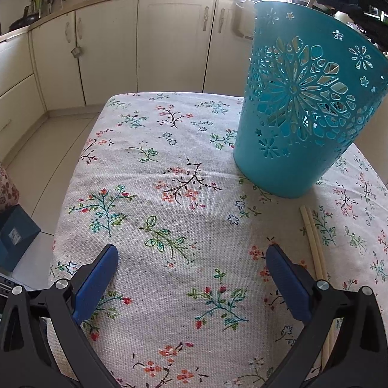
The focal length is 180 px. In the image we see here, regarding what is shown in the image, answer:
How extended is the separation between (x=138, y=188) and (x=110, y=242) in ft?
0.172

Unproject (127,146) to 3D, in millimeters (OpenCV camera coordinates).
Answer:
(-70, -49, 179)

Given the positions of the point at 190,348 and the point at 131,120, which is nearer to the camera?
the point at 190,348

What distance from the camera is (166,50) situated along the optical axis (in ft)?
2.330

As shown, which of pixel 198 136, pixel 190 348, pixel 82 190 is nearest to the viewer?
pixel 190 348

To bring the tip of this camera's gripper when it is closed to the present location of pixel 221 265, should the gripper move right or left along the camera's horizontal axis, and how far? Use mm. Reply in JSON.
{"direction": "right", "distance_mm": 22}

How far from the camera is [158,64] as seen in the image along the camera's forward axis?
76.8 centimetres

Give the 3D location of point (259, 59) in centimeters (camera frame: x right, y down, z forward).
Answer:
(4.9, -9.9, 10.3)

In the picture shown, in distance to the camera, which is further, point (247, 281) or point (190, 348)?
point (247, 281)

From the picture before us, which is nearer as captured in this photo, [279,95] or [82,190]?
[279,95]

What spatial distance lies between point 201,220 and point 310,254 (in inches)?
4.01

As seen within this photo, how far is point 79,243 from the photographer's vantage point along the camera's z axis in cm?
11.1

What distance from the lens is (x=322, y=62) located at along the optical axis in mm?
65

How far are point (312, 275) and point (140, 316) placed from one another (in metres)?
0.134

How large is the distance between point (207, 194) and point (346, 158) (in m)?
0.284

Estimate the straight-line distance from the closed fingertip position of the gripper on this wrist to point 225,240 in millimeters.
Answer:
26

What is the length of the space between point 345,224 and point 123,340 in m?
0.231

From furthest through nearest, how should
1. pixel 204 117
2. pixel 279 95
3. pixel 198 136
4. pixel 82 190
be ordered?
1. pixel 204 117
2. pixel 198 136
3. pixel 82 190
4. pixel 279 95

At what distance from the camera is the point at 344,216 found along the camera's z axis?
160 millimetres

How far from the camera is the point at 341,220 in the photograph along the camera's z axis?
6.13 inches

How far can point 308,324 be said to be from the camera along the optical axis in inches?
1.77

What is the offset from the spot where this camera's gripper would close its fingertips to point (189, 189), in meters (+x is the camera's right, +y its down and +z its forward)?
(-0.001, -0.039, 0.026)

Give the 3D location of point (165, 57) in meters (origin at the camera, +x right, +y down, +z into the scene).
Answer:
(-0.142, -0.695, 0.737)

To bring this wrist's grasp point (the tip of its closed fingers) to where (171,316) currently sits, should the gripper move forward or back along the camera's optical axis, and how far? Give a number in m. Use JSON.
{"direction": "back", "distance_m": 0.036}

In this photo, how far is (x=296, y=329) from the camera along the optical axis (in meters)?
0.089

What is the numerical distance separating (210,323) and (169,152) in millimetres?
155

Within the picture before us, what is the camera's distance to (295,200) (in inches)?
6.51
